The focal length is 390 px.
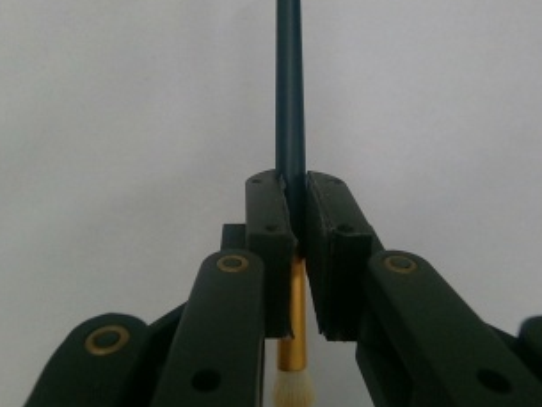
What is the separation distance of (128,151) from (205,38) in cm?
5.1

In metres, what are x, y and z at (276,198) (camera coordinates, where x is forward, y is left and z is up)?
(0.091, -0.001, 0.001)

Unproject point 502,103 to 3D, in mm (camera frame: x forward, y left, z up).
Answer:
(149, -88, 38)

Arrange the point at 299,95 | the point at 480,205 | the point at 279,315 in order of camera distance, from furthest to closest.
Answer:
the point at 480,205 → the point at 299,95 → the point at 279,315

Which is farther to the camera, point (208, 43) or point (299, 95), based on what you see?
point (208, 43)

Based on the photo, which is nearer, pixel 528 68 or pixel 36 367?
pixel 36 367

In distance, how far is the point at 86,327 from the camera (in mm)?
60

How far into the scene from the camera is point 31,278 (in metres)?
0.126

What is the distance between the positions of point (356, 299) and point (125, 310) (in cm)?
8.2

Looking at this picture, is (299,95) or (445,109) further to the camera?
(445,109)

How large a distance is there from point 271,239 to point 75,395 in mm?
42

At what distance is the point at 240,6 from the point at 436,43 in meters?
0.076

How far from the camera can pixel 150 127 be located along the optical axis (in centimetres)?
13.6

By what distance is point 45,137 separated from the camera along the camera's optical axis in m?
0.132

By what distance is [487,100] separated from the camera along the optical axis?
0.149m

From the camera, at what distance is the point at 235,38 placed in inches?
5.64

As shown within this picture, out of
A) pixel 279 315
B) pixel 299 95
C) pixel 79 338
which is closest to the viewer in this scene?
pixel 79 338

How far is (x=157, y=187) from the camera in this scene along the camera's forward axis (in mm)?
134

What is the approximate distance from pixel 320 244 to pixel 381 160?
71 mm

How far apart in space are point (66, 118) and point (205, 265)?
9.6 centimetres

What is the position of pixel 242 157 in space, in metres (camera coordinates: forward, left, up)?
(0.138, 0.010, 0.017)

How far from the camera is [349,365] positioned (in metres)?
0.131

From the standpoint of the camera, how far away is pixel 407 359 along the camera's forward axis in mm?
58
